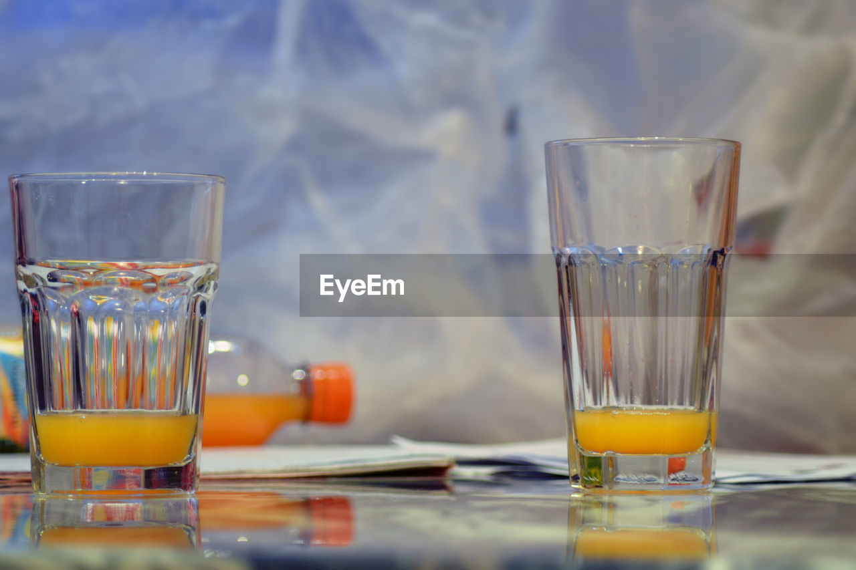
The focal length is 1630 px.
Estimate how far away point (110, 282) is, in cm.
61.6
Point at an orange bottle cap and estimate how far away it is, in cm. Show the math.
Location: (332, 393)
Edge pixels: (330, 423), (332, 363)
Span in pixels = sqrt((332 - 330)^2 + (423 - 363)^2) = 60 px
Real span ≈ 3.4 cm
Depth = focal length * real span / span in pixels = 1630 * 3.4 / 60 = 92.4 cm
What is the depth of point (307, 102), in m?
1.08
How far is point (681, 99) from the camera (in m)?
1.06
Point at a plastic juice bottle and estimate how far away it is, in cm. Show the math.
Location: (267, 393)
Edge pixels: (205, 395), (353, 391)
Span in pixels = sqrt((353 - 205)^2 + (395 - 391)^2) = 148 px
Real span ≈ 8.4 cm
Depth = focal length * real span / span in pixels = 1630 * 8.4 / 148 = 92.5 cm
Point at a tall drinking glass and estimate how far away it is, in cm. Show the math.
Location: (643, 305)
Edge pixels: (640, 490), (643, 140)
Span in pixels = sqrt((643 - 640)^2 + (490 - 140)^2) = 350 px
Real span ≈ 13.4 cm
Depth = focal length * real span / span in pixels = 1630 * 13.4 / 350 = 62.4 cm
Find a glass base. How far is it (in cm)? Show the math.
Location: (115, 478)
Edge pixels: (33, 478), (198, 478)
Span in pixels = 198 - 33 = 165 px
Real span ≈ 6.2 cm
Depth = focal length * real span / span in pixels = 1630 * 6.2 / 165 = 61.2 cm
